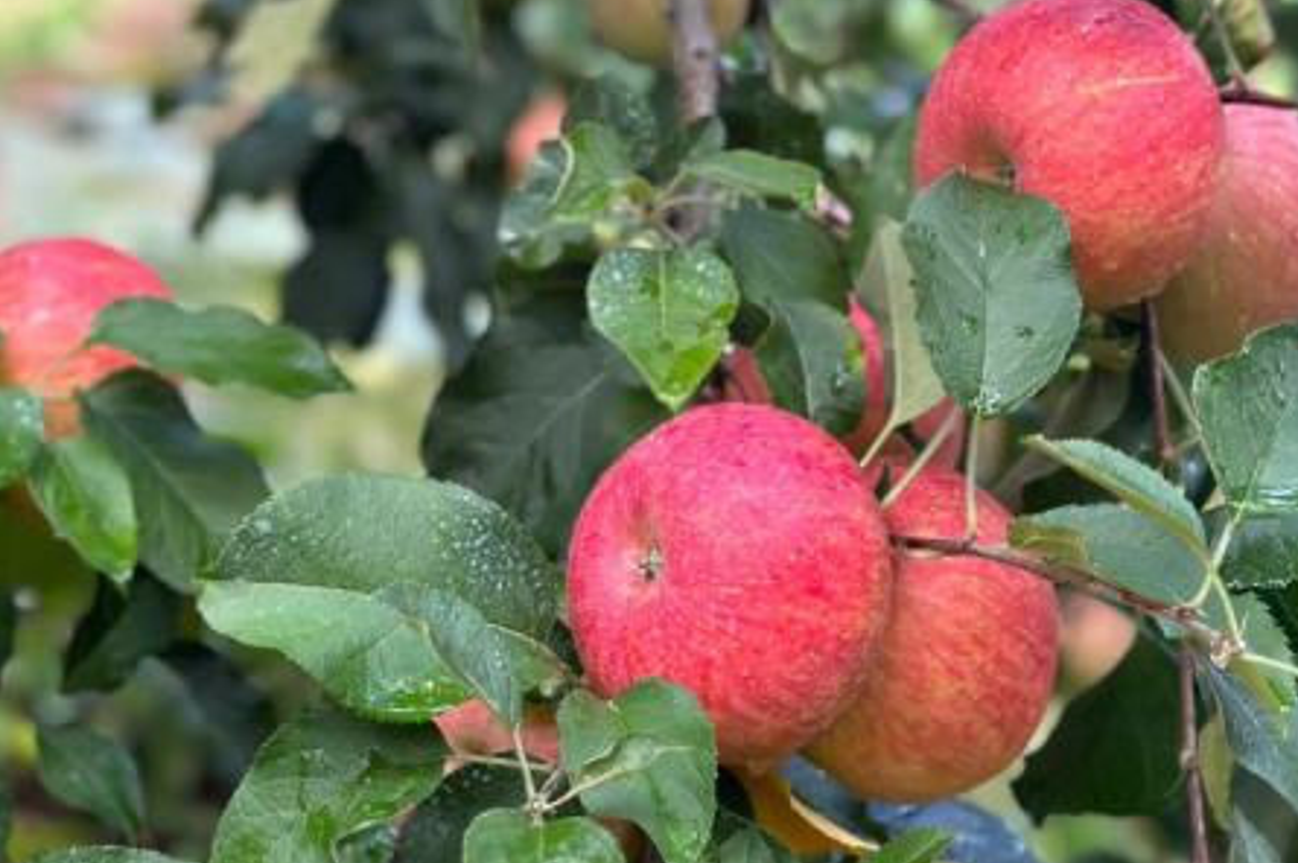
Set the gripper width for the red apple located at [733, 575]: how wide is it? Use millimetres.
80
